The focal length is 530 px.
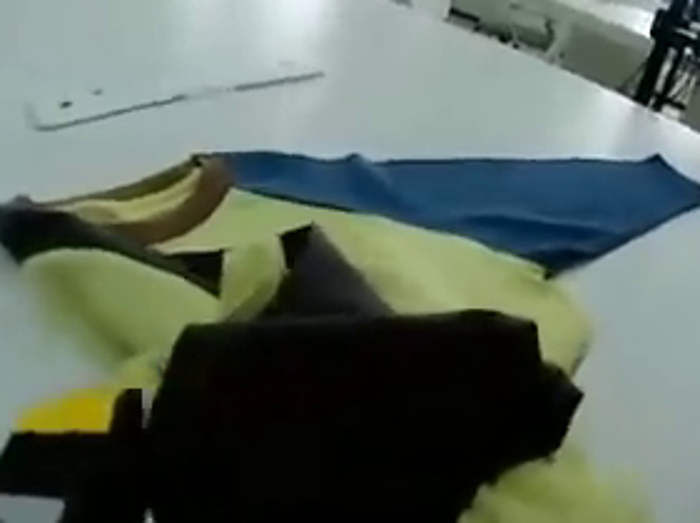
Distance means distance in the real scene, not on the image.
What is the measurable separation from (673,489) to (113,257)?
10.18 inches

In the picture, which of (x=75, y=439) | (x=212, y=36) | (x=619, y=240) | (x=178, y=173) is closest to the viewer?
(x=75, y=439)

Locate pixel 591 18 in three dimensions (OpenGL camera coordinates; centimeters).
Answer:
(103.2, 103.7, -192.0)

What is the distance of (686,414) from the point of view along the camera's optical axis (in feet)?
0.724

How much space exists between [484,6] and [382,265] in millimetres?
5083

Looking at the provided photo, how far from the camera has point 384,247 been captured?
0.290 meters

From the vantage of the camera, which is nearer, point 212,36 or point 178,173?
point 178,173

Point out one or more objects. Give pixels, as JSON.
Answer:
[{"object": "garment", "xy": [362, 362]}]

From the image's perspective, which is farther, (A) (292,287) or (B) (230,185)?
(B) (230,185)

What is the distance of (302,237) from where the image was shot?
0.214m

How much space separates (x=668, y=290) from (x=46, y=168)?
418 mm

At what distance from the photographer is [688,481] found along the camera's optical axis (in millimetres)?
188

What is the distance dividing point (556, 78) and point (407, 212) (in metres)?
0.514

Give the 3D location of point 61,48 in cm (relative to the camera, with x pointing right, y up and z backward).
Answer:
(-31.0, 20.3, -45.5)

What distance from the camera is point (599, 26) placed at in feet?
6.283

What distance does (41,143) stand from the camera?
31.6 cm

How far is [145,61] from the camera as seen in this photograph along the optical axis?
459mm

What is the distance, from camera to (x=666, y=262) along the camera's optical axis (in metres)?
0.335
